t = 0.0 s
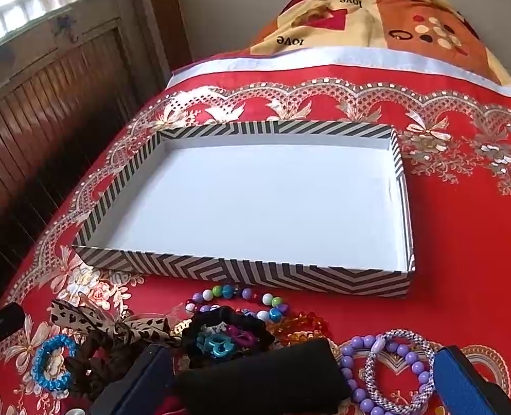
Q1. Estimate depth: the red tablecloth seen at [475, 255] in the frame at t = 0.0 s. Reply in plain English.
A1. About 24 centimeters from the camera.

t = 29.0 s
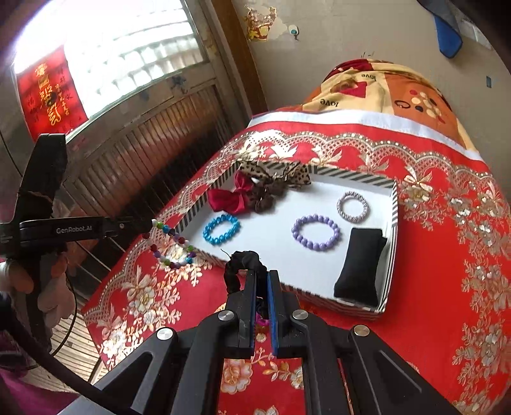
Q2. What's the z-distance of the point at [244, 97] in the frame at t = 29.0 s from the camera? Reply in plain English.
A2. The point at [244, 97] in the frame at t = 29.0 s sits about 72 centimeters away.

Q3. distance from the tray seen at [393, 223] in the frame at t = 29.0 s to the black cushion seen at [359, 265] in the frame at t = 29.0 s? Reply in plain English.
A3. My estimate is 9 centimeters.

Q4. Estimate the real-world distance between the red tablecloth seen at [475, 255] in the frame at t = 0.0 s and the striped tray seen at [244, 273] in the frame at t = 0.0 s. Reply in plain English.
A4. The distance is about 22 centimeters.

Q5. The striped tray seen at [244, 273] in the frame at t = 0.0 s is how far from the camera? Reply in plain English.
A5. The striped tray seen at [244, 273] in the frame at t = 0.0 s sits about 25 centimeters away.

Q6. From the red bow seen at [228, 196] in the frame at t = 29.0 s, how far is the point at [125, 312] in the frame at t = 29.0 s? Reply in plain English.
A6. Approximately 29 centimeters.

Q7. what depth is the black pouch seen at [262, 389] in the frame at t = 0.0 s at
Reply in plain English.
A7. Looks like 17 centimeters.

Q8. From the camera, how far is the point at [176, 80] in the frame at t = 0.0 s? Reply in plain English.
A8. The depth is 62 centimeters.

